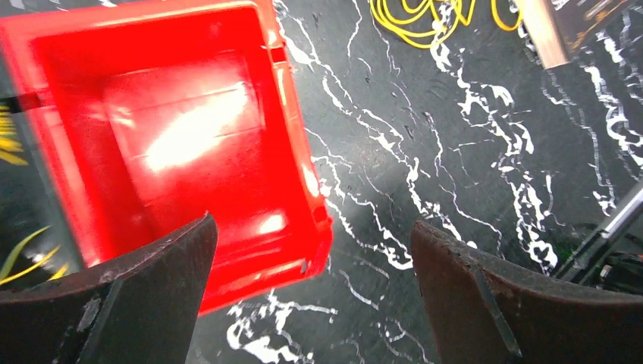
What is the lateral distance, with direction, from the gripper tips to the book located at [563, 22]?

22.4 centimeters right.

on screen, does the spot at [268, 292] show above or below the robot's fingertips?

Below.

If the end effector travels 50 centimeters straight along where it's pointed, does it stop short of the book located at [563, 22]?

No.

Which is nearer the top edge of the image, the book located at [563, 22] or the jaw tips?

The book located at [563, 22].

